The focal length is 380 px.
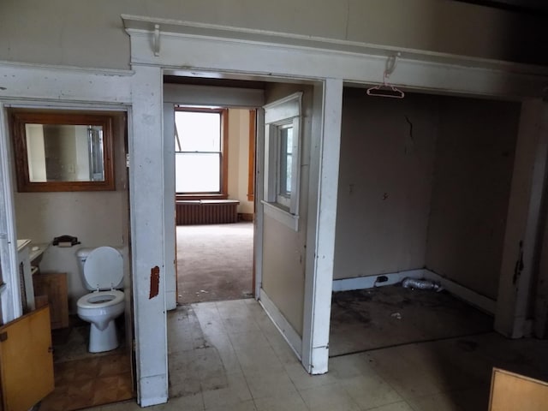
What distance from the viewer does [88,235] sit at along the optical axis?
3395mm

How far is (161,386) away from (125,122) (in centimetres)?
162

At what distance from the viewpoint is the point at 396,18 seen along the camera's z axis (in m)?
2.44

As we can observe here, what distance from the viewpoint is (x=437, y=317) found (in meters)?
3.69

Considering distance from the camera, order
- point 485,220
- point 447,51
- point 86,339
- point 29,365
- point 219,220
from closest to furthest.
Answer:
point 29,365 → point 447,51 → point 86,339 → point 485,220 → point 219,220

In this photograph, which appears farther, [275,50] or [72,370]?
[72,370]

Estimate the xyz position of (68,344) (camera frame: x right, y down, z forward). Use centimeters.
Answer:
(-167, 113, 307)

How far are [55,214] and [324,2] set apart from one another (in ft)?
9.02

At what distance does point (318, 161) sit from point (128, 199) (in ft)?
3.97

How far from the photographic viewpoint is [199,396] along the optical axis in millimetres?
2432

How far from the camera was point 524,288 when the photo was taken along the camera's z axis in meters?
3.23

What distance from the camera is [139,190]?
7.06ft

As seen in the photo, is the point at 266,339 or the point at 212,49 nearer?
the point at 212,49

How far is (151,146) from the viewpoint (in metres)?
2.14

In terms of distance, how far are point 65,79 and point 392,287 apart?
3.85 metres

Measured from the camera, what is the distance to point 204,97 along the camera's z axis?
138 inches

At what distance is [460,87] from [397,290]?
2.46m

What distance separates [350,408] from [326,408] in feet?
0.49

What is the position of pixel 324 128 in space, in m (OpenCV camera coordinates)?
(0.33, -0.50, 2.46)

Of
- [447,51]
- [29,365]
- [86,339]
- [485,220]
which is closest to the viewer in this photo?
[29,365]

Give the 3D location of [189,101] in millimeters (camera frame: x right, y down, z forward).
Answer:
(-776, -958, 3482)

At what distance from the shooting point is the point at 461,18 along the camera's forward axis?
8.47 ft
